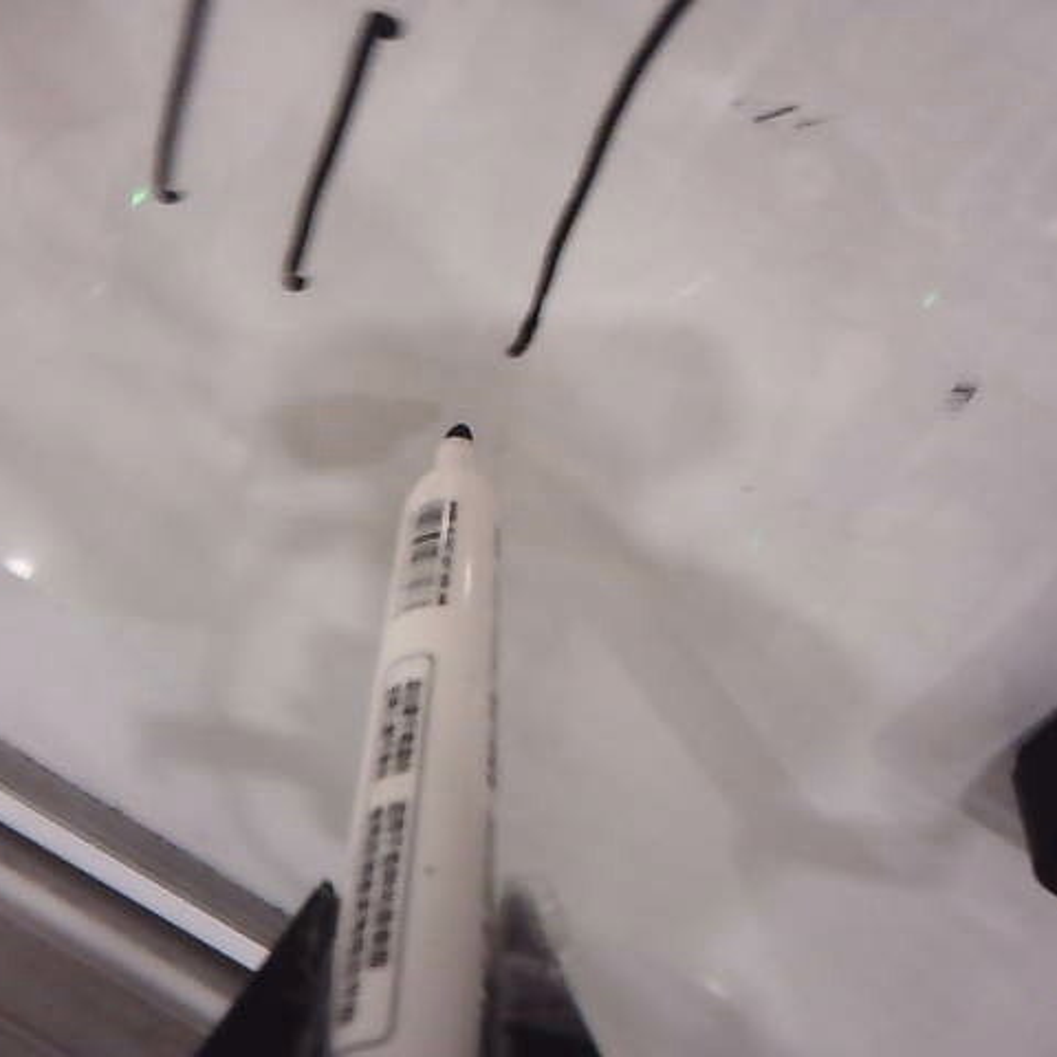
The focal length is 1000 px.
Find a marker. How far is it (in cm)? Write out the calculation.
Pixel: (430, 729)
Edge pixels: (368, 737), (493, 748)
Apparent size = √((493 - 368)² + (748 - 737)²) = 125 px
Real size ≈ 1.4 cm
Depth = focal length × real size / apparent size = 1000 × 1.4 / 125 = 11.2 cm
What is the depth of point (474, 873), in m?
0.093
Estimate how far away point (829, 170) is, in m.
0.141
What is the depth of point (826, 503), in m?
0.166
